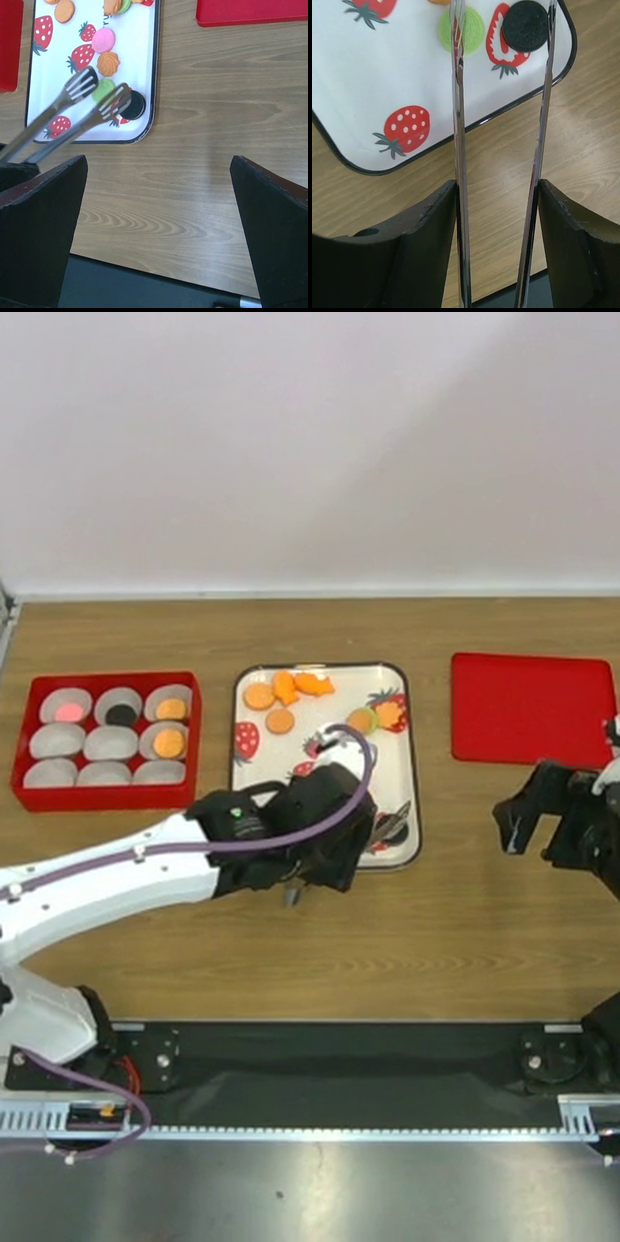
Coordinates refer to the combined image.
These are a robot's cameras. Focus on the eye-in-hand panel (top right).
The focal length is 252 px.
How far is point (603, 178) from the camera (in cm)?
28.5
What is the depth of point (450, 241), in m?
0.129
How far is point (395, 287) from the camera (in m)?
0.065
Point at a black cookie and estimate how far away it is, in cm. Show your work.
Pixel: (525, 26)
Edges: (501, 26), (547, 26)
Size in the image = 547 - 501 = 46 px
Actual size ~ 4.4 cm
Distance = focal length * actual size / size in the image = 252 * 4.4 / 46 = 24.1 cm
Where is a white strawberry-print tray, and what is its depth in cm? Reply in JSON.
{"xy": [351, 83], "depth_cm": 24.9}
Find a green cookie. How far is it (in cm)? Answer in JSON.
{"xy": [476, 29], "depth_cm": 24.4}
